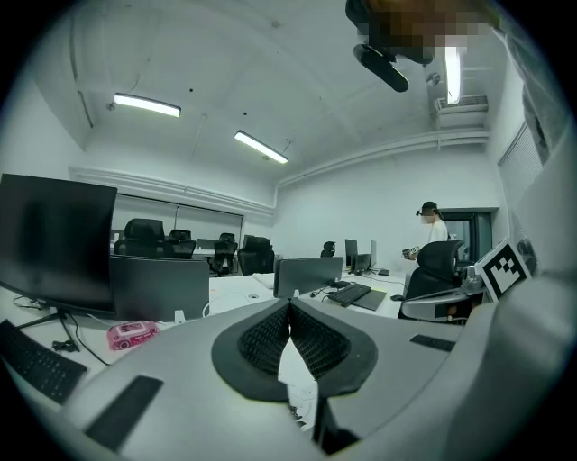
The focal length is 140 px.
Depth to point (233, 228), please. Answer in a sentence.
The camera's distance to point (233, 228) comes out to 12.4ft.
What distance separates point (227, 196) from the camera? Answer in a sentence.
Along the camera's viewing axis, point (227, 196) is 9.8ft out.
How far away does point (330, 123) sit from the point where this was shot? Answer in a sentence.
The depth of point (330, 123) is 7.3ft.
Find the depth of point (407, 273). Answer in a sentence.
In this image, the depth of point (407, 273) is roughly 5.8ft.
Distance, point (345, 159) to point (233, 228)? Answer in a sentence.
Measured point to point, point (345, 159) and point (233, 228) are 10.9ft apart.
